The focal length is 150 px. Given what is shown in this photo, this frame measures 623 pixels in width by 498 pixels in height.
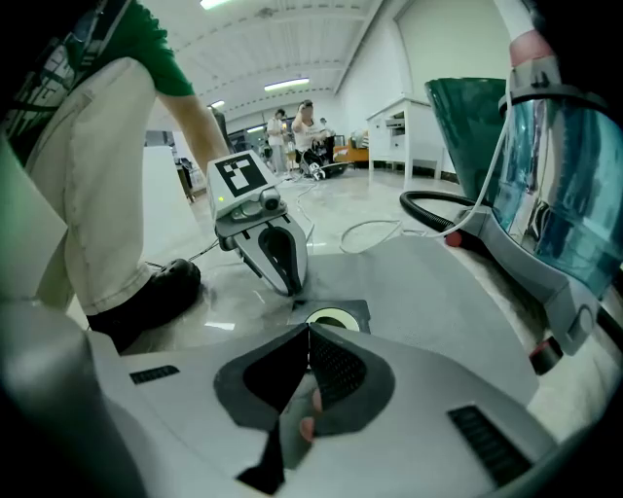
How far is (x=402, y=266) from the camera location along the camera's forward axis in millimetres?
241

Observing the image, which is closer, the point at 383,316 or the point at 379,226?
the point at 383,316

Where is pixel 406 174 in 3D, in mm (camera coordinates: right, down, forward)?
(918, -776, 1173)

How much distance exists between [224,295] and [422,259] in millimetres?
385

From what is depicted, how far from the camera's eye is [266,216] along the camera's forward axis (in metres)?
0.202

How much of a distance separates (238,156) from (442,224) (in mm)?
474

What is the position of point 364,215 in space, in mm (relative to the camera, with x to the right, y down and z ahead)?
(178, -132, 468)

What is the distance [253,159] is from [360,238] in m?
0.282

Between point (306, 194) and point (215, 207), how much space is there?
0.783m

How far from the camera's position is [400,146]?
3.689 ft

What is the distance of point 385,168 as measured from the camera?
6.779 ft

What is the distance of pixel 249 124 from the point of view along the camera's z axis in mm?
4186

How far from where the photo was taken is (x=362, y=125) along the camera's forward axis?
8.710 feet

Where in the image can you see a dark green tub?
[467, 118]

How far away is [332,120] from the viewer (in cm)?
385.0

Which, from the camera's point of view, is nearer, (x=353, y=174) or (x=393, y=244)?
(x=393, y=244)

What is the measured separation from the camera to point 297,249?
209 mm

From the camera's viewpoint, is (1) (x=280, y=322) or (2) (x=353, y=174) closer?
(1) (x=280, y=322)
